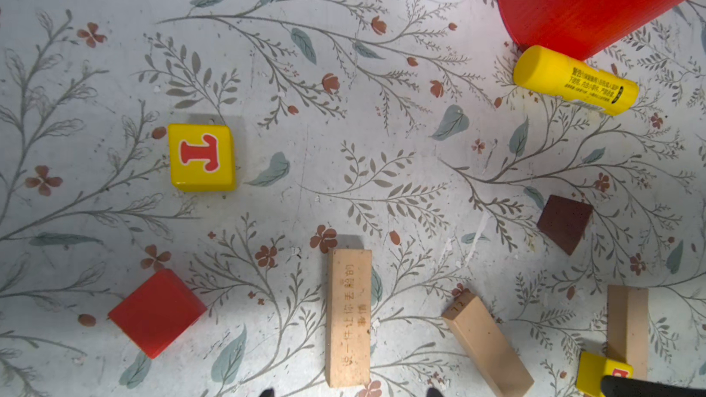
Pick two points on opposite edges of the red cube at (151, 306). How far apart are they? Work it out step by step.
Real size: about 3.0 cm
Edge pixels: (136, 289), (178, 336)
Apparent size = sqrt((178 - 136)^2 + (336 - 289)^2) = 63 px
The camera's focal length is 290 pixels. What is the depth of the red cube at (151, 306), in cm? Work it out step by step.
Depth = focal length * real size / apparent size = 290 * 3.0 / 63 = 13.8 cm
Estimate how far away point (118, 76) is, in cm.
15.6
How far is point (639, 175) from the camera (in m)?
0.26
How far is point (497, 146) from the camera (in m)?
0.22
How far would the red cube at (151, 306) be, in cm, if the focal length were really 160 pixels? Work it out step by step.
Depth = focal length * real size / apparent size = 160 * 3.0 / 63 = 7.6 cm
